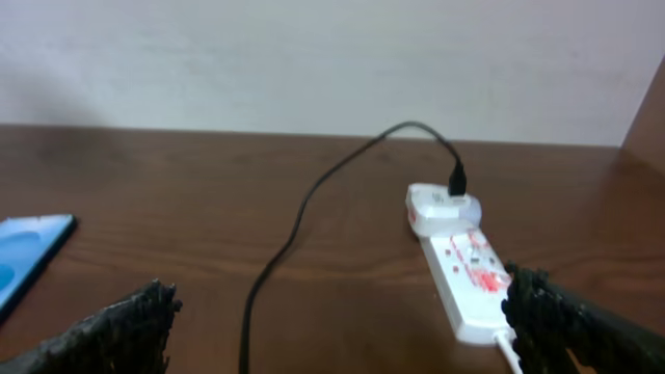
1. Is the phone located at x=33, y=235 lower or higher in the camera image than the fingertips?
Higher.
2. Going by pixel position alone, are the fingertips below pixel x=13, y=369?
No.
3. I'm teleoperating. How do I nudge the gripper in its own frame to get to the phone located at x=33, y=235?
309 mm to the left / 120 mm down / 221 mm forward.
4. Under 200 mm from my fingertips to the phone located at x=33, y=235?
No.
